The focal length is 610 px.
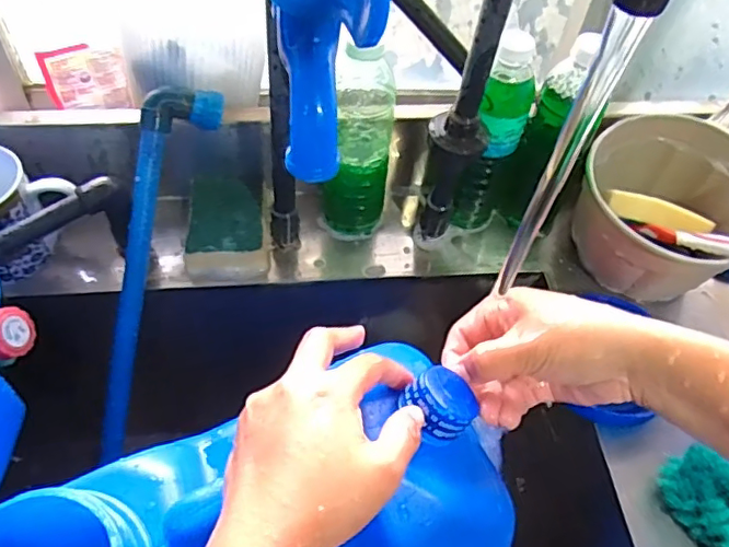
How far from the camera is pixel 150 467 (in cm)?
37.6

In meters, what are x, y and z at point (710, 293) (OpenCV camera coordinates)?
(0.352, 0.021, 0.620)

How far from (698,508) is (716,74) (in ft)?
1.638

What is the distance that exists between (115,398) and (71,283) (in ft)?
0.390

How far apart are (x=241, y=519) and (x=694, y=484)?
0.365 meters

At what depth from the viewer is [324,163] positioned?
0.751 feet

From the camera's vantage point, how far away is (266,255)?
598 millimetres

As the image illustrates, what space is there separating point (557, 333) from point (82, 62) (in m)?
0.568

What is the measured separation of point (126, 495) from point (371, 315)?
1.116 ft

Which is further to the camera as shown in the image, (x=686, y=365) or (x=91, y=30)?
(x=91, y=30)

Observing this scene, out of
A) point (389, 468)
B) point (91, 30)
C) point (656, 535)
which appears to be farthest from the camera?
point (91, 30)

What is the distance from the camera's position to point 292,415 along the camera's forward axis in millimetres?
299

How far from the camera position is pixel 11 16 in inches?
24.42

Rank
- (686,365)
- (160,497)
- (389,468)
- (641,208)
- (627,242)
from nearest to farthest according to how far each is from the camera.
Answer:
(389,468) < (686,365) < (160,497) < (627,242) < (641,208)

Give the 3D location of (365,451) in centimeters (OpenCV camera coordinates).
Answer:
(0.0, 8.4, 28.7)

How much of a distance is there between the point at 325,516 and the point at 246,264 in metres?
0.351

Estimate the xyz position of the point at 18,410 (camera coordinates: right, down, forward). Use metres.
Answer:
(-0.260, 0.103, 0.457)

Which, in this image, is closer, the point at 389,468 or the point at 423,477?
the point at 389,468

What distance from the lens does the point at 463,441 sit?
0.372 metres

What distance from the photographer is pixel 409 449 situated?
0.302 m

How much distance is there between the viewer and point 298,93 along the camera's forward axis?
216 millimetres

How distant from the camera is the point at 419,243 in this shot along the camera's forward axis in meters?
0.633
